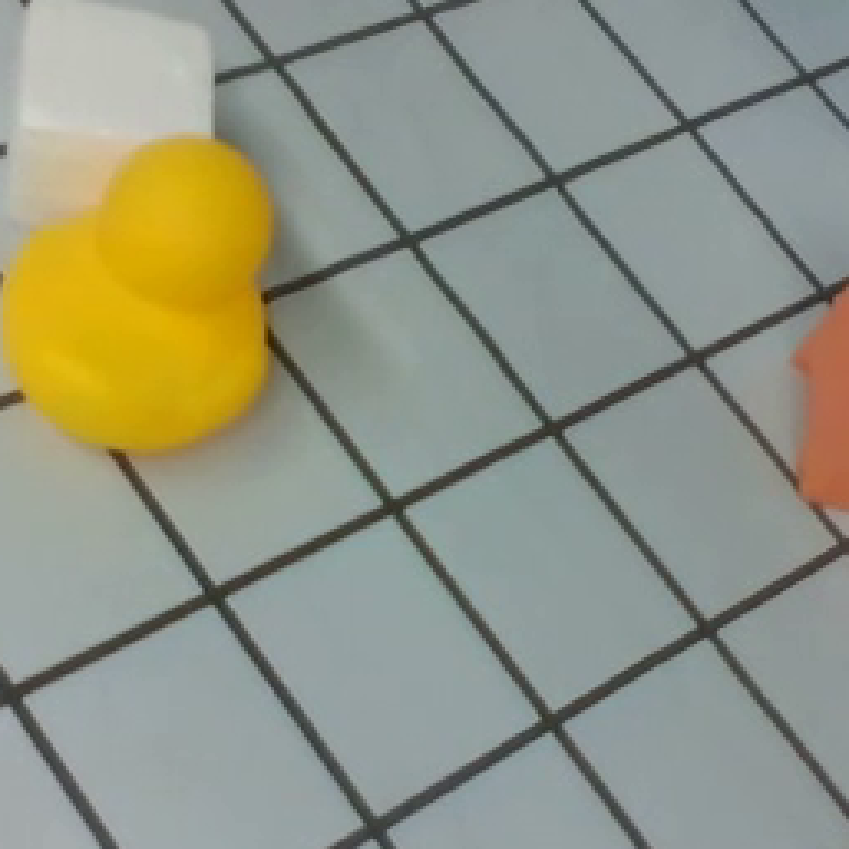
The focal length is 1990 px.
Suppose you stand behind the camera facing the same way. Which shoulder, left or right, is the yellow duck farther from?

Right

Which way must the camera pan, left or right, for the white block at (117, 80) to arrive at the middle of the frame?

Left

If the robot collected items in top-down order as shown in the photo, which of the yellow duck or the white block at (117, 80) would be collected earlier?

The white block

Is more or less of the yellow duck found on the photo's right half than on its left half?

Less

